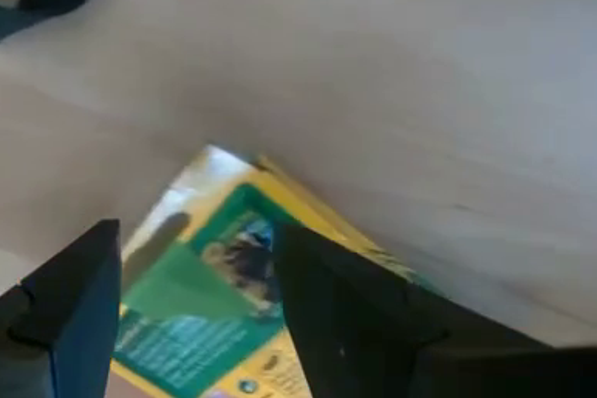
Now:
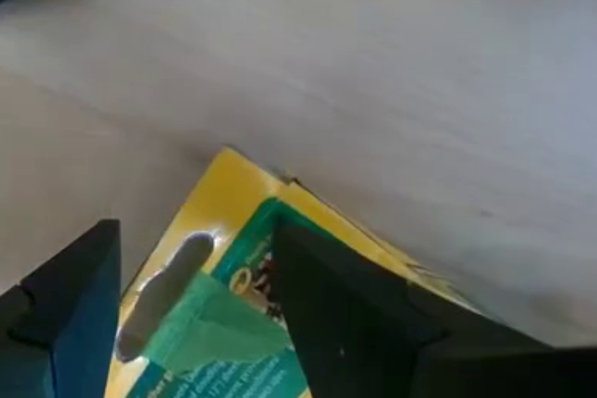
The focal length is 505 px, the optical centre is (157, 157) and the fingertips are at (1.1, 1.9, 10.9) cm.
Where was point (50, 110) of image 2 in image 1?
[57, 116]
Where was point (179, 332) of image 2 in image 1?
[156, 288]
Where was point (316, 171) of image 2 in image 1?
[291, 163]
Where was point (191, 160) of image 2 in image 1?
[176, 152]
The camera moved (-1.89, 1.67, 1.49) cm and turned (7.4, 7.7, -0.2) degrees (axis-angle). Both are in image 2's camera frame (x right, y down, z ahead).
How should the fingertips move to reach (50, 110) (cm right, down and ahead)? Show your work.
In image 1: (57, 116)
Lens distortion: small
Corrected for the turn = (57, 116) rotated by (-7.4, -7.7, 0.2) degrees = (-16, 181)
Shift in y = 181 - 110 = 71 px
Pixels from centre = 181 - 157 = 24 px
Depth = (focal length × move down - pixels from centre × move ahead) / shift = (505 × 1.67 - 24 × 1.49) / 71 = (843.35 - 35.76) / 71 = 807.59 / 71 = 11.4 cm
Right of the camera = (x - centre x) × depth / focal length = (50 - 157) × 11.4 / 505 = -2.4 cm
Down from the camera = (y - centre y) × depth / focal length = (110 - 157) × 11.4 / 505 = -1.1 cm
From the fingertips = (right, down, depth) - fingertips = (-2.4, -1.1, 11.4) - (1.1, 1.9, 10.9) = (-3.5, -3.0, 0.5) cm
Would the fingertips close on that exact spot? no
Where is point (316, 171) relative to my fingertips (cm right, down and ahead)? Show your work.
In image 1: (291, 163)
Lens distortion: small
Corrected for the turn = (291, 163) rotated by (-7.4, -7.7, 0.2) degrees = (221, 228)
Shift in x = 221 - 316 = -95 px
Pixels from centre = 221 - 157 = 64 px
Depth = (focal length × move right - pixels from centre × move ahead) / shift = (505 × (-1.89) - 64 × 1.49) / (-95) = (-954.45 - 95.36) / (-95) = -1049.81 / (-95) = 11.1 cm
Right of the camera = (x - centre x) × depth / focal length = (316 - 157) × 11.1 / 505 = 3.5 cm
Down from the camera = (y - centre y) × depth / focal length = (171 - 157) × 11.1 / 505 = 0.3 cm
From the fingertips = (right, down, depth) - fingertips = (3.5, 0.3, 11.1) - (1.1, 1.9, 10.9) = (2.4, -1.6, 0.2) cm
Would the fingertips close on that exact spot? maybe
